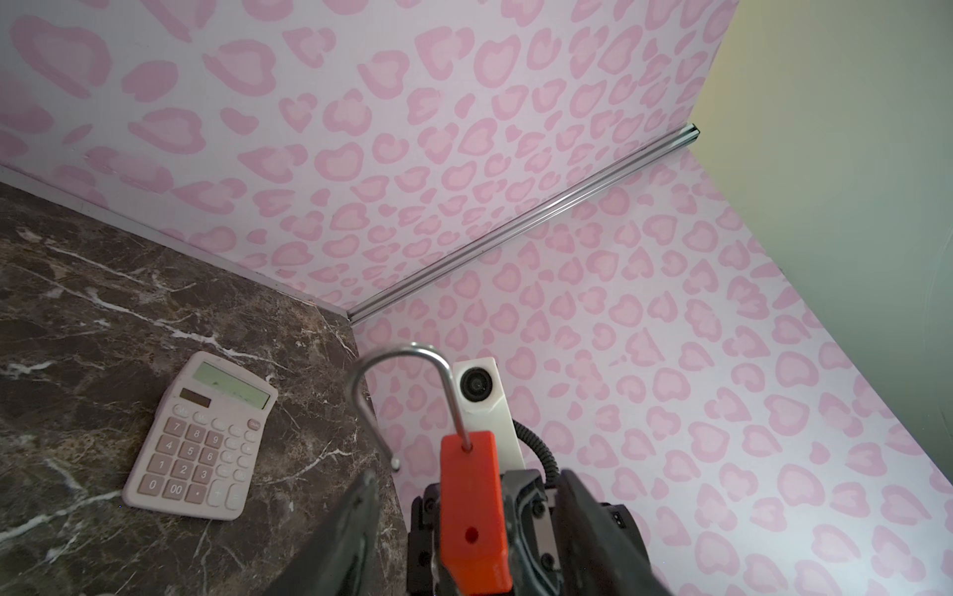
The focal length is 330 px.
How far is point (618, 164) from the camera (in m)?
0.807
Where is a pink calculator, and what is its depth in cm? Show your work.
Position in the image: (190, 477)
Edges: (152, 423), (255, 460)
Apparent size = √((255 − 152)² + (460 − 423)²) = 109 px
True size ≈ 11.6 cm
Distance from the camera = focal length × true size / apparent size = 330 × 11.6 / 109 = 35.1 cm
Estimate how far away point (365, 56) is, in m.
0.396
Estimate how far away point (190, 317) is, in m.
0.433
